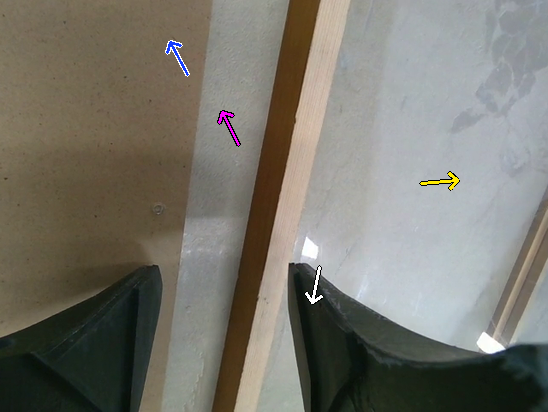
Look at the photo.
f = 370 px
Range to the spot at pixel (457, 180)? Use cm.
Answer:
about 26.7 cm
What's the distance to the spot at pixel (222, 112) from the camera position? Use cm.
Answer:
about 14.9 cm
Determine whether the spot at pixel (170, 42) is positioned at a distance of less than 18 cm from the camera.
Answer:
yes
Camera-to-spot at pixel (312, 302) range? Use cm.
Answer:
about 11.3 cm
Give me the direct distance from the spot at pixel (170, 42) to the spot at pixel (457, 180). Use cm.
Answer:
about 21.9 cm
